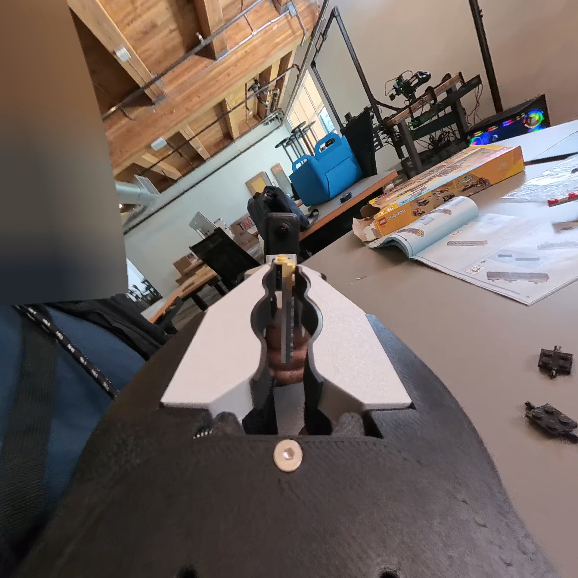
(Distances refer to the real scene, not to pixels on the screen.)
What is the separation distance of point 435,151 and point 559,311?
3.088 m

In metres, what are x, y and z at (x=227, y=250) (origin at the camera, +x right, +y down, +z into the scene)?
(-0.394, -0.246, 1.551)

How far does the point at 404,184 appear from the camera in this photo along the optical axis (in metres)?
0.632

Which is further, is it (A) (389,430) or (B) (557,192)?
(B) (557,192)

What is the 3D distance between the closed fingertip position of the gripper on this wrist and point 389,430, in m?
0.109

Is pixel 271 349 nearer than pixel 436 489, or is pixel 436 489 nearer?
pixel 436 489

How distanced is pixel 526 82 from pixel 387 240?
316.1cm

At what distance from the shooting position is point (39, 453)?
0.140 m

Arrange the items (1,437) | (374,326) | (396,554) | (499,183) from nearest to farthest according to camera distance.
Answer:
(396,554), (374,326), (1,437), (499,183)

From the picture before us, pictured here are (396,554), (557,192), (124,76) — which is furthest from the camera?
(124,76)

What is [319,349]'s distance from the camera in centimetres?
8.0

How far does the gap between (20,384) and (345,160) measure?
5.371ft

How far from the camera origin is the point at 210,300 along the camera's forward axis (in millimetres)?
4772

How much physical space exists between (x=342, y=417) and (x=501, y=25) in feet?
11.832

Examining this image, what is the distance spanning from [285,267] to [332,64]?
18.473ft

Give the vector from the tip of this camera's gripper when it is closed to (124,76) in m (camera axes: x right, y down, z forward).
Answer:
(-2.356, -3.023, 3.315)

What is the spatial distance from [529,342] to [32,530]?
1.144 ft

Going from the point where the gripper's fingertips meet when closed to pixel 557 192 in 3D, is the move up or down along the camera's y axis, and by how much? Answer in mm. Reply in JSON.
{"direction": "up", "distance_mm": 116}

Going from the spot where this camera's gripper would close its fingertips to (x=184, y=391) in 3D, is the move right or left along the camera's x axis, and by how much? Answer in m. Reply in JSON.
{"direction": "left", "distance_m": 0.027}

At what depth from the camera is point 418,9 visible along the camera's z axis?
2.583 metres

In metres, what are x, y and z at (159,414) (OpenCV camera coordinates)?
(-0.032, 0.032, 0.061)

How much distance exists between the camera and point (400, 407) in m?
0.065

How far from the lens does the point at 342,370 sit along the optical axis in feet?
0.241

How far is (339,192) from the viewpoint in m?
1.509

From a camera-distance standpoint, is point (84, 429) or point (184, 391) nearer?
point (184, 391)

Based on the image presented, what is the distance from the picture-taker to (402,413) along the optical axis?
0.207 feet

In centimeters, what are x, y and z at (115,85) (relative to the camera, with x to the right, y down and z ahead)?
(-251.0, -294.5, 350.7)
